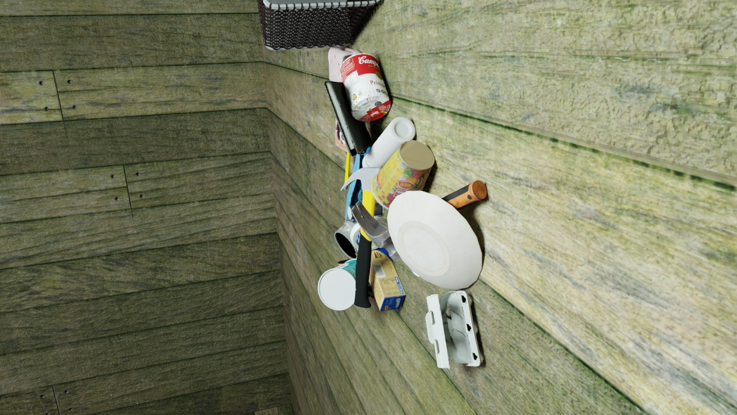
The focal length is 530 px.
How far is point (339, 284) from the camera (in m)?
1.252
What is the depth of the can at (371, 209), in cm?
124.8
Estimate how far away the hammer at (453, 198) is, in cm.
90.5
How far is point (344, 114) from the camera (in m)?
1.145
